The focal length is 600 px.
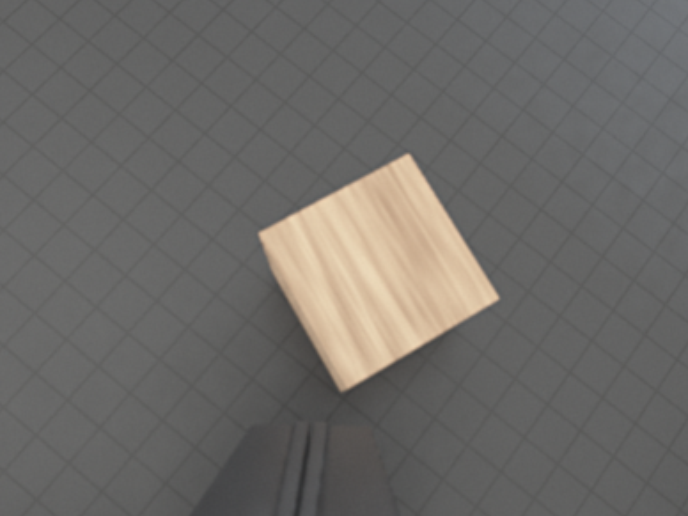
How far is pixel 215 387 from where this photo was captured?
0.137 meters

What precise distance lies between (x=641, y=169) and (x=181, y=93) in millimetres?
119

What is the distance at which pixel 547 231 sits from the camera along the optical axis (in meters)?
0.149

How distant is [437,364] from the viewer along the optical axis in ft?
0.459

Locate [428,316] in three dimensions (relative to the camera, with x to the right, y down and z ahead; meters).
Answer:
(0.016, 0.011, 0.109)

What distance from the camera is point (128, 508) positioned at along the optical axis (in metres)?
0.130

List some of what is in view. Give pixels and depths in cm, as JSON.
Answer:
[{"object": "block", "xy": [375, 272], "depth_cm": 11.1}]

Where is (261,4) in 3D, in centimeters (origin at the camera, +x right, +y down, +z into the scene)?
(-2.1, -6.6, 16.0)

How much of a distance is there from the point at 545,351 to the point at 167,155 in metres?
0.103

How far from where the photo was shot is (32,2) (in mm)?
157

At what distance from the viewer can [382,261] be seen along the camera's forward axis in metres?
0.112

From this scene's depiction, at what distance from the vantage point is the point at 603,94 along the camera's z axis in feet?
0.519

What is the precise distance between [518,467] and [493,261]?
4.9 centimetres

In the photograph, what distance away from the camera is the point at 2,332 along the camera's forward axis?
13.8 cm
